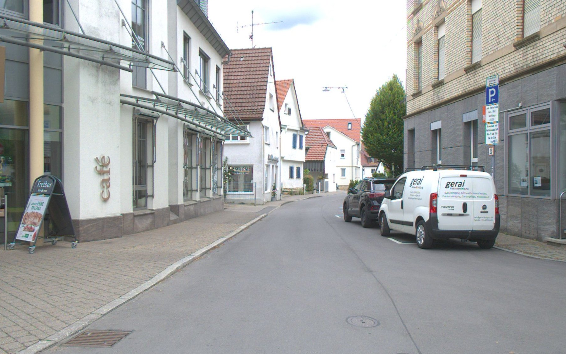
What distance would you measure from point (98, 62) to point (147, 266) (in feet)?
17.1

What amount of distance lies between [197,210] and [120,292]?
1238 centimetres

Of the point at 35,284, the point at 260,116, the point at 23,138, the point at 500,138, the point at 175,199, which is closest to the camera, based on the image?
the point at 35,284

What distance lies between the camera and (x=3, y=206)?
32.8 ft

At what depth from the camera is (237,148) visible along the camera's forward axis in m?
31.1

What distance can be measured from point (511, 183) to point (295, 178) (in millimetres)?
36402

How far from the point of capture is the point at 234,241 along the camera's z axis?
12.5m

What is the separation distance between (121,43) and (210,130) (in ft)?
27.8

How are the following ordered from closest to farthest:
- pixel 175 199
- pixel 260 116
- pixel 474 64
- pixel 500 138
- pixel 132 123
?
1. pixel 500 138
2. pixel 132 123
3. pixel 474 64
4. pixel 175 199
5. pixel 260 116

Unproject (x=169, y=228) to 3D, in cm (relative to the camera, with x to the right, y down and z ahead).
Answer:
(-334, 144, 1513)

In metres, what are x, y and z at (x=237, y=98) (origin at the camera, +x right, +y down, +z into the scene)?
(-2.86, -4.68, 32.07)

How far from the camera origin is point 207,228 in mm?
15473

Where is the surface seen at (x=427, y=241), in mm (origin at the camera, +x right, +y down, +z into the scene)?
(3174, 1352, 11259)

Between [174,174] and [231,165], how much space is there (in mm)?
14474

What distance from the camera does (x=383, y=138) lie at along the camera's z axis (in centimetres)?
4475

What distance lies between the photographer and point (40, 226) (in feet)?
32.1

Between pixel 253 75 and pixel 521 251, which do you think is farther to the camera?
pixel 253 75

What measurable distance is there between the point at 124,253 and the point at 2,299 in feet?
11.5

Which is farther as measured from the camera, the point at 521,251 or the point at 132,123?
the point at 132,123

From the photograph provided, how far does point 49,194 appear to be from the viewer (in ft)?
32.6

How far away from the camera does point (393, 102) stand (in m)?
45.8

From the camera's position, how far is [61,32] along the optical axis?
30.5ft

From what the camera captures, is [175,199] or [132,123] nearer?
[132,123]
